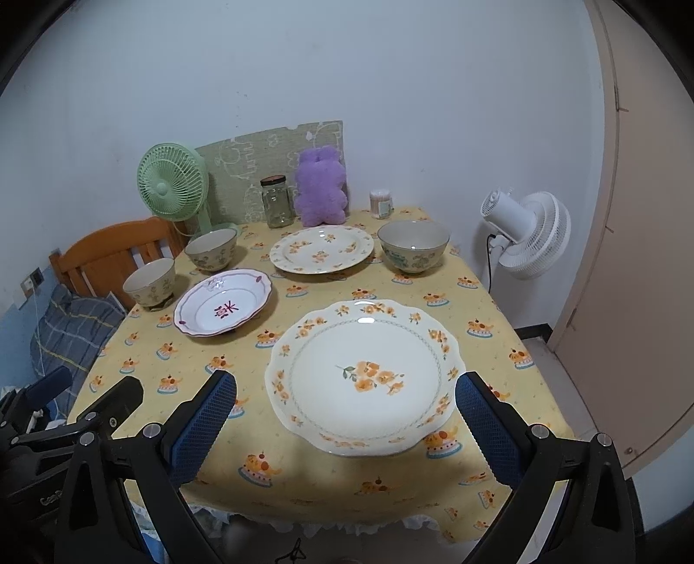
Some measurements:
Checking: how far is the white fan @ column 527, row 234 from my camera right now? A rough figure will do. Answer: 610mm
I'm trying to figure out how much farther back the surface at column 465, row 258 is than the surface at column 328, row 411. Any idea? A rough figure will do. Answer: 628mm
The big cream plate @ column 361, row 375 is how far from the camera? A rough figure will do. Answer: 295mm
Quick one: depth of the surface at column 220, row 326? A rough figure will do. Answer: 382mm
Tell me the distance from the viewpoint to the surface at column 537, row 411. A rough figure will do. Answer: 221mm
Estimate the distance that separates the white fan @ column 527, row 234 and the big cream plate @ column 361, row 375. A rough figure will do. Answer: 644mm
